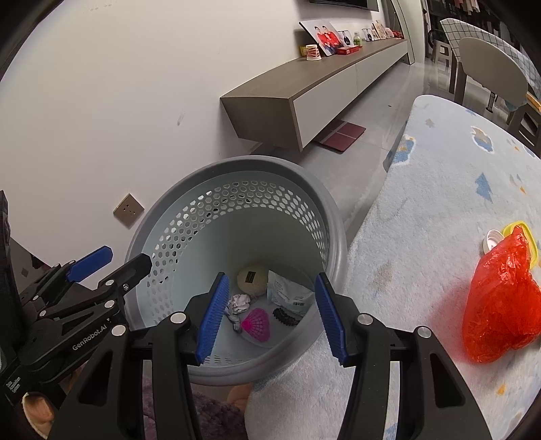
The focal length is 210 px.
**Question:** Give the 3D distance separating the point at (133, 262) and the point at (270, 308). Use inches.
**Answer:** 12.3in.

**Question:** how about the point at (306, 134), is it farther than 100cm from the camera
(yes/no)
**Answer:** No.

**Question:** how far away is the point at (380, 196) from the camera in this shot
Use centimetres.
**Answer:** 20.0cm.

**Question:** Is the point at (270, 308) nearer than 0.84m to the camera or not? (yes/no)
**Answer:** Yes.

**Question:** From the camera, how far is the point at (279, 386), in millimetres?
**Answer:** 131mm.

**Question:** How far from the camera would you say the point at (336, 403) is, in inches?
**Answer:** 4.4in.

